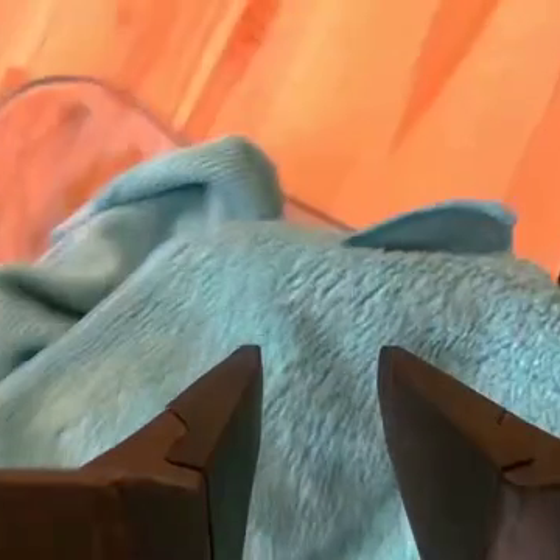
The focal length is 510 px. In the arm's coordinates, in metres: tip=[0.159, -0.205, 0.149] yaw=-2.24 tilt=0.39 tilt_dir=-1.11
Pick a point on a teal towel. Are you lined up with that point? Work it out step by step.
Teal towel: at (293, 313)
Where the gripper would land: (293, 350)
Error right in the picture ≈ 0.001 m
Error up in the picture ≈ 0.011 m
Picture right, in the arm's axes = (cos(yaw), sin(yaw)) = (cos(-2.24), sin(-2.24)) = (-0.620, -0.784)
Picture up, in the arm's axes = (-sin(yaw), cos(yaw)) = (0.784, -0.620)
Move = error right * picture right + error up * picture up = 0.001 * (-0.620, -0.784) + 0.011 * (0.784, -0.620) = (0.008, -0.008) m
Target = tip + move = (0.159, -0.205) + (0.008, -0.008) = (0.167, -0.213) m
Distance to move = sqrt(0.008^2 + (-0.008)^2) = 0.011 m
Lined up (within 0.02 m)? 0.011 < 0.02, so yes
